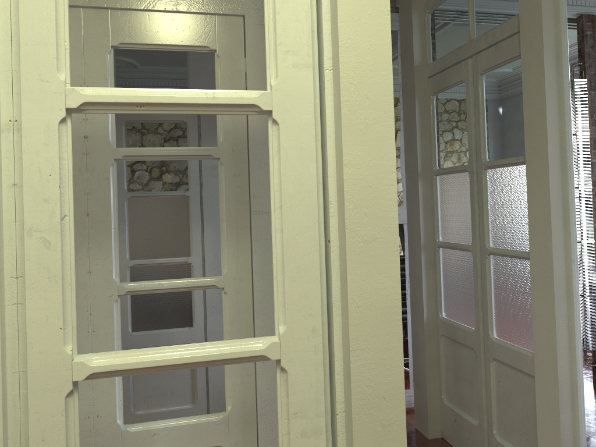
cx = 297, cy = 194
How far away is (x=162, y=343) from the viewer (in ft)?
10.3

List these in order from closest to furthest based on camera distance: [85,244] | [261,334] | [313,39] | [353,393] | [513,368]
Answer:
[353,393] → [313,39] → [85,244] → [261,334] → [513,368]

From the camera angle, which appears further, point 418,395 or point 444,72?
point 418,395

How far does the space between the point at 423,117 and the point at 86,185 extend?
83.7 inches

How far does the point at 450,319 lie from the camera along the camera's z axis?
9.80ft

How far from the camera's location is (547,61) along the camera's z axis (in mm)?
2059

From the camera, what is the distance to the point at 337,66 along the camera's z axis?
91 cm

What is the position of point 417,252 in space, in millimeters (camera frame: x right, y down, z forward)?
(734, 357, 3160)

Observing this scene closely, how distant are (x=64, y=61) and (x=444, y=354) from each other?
2821 mm

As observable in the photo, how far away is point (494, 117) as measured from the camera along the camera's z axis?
2534 mm

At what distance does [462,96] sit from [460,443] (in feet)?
6.34

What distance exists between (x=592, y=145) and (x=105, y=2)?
3556 mm

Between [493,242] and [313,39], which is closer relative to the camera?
[313,39]

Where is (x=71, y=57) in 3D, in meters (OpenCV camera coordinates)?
(-0.72, -0.44, 1.63)

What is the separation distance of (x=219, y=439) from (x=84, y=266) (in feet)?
2.37

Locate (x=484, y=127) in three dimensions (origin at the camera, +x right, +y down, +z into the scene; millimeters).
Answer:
(947, -343, 2616)

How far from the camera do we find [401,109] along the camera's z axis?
3.57 meters

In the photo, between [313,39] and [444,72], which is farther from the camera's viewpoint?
[444,72]

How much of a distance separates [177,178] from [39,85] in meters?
2.39

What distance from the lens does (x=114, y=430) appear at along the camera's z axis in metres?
1.63

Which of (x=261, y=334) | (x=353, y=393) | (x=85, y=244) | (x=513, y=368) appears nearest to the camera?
(x=353, y=393)

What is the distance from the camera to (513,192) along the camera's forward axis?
7.91 ft

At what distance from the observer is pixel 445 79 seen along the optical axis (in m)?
2.94
